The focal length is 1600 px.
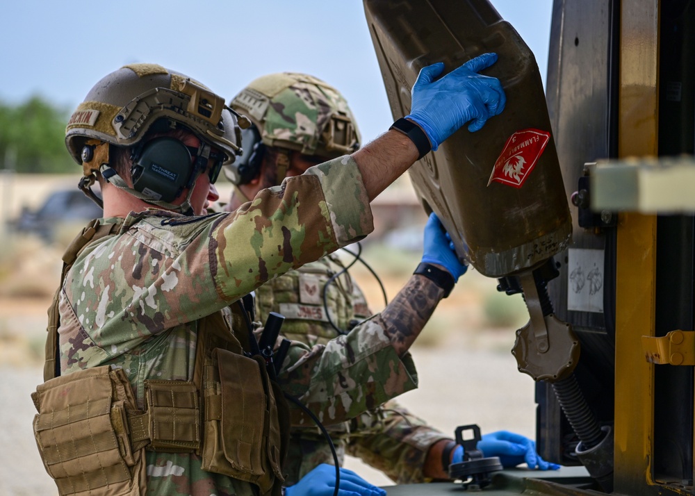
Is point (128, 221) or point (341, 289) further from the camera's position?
point (341, 289)

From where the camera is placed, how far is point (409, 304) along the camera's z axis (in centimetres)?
529

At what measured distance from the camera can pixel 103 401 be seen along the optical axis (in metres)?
4.20

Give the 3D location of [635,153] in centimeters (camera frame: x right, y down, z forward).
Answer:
(76, -25, 424)

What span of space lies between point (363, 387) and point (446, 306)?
41.4m

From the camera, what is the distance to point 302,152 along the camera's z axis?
22.2 feet

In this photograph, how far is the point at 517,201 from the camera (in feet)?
13.7

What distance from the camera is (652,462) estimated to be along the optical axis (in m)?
4.10

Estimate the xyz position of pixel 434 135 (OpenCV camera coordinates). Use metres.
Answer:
(0.22, -0.28, 4.02)

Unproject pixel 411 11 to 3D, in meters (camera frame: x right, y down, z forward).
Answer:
(0.17, -0.62, 4.16)

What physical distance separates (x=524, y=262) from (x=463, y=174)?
0.32 m

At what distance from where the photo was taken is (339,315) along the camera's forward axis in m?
6.83

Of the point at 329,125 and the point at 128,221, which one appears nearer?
the point at 128,221

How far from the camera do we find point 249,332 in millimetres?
4891

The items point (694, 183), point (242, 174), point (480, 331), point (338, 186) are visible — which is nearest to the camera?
point (694, 183)

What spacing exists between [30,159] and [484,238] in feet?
231

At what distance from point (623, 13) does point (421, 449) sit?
104 inches

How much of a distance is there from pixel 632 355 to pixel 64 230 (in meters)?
43.0

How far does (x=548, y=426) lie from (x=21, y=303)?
35.4 meters

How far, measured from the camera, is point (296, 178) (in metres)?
3.96

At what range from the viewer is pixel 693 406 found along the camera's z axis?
398 centimetres

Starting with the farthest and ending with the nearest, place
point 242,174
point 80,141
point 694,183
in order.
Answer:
point 242,174
point 80,141
point 694,183

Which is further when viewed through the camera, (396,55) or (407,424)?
(407,424)
